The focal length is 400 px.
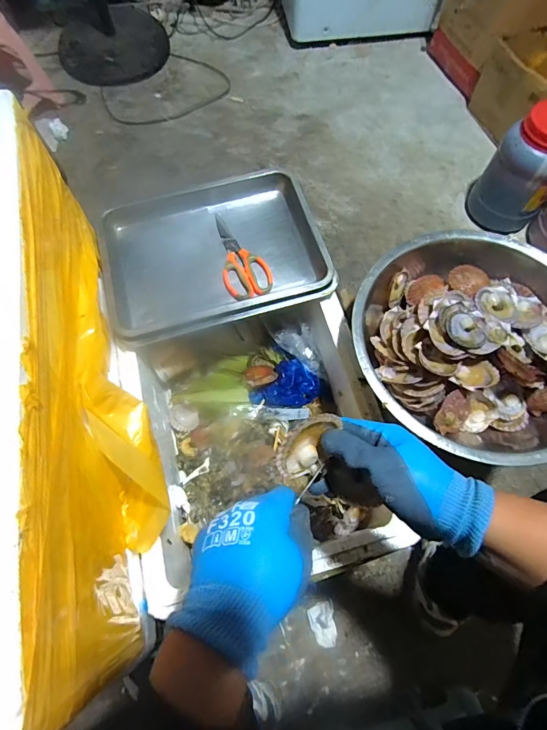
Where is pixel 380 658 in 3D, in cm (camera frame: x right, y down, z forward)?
(19.5, 53.7, 72.5)

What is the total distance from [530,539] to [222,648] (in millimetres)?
245

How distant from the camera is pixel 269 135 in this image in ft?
4.18

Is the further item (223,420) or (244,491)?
(223,420)

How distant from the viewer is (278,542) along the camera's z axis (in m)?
0.32

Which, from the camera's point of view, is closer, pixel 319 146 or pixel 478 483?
pixel 478 483

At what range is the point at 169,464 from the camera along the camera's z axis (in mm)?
724

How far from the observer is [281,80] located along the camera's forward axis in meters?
1.41

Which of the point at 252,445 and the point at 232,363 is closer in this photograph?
the point at 252,445

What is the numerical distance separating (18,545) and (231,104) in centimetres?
147.4

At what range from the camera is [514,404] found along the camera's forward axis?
0.63m

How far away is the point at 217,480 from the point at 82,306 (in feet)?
1.17

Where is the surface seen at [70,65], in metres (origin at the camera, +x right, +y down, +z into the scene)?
(-0.701, -1.032, 1.366)

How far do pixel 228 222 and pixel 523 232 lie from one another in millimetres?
879

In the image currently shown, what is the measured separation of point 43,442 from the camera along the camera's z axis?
1.152ft

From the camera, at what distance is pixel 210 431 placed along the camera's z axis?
2.669ft

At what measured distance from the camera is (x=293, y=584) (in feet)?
1.00

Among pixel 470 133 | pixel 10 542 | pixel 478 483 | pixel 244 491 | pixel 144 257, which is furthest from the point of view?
pixel 470 133

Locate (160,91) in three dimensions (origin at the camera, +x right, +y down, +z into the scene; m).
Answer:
(-0.385, -0.931, 1.351)

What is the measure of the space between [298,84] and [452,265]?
109.2 cm

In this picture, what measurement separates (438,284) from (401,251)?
8.8cm

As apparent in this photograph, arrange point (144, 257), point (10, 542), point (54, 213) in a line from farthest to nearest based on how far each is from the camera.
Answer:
point (144, 257), point (54, 213), point (10, 542)

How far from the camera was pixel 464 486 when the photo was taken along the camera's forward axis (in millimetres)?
334
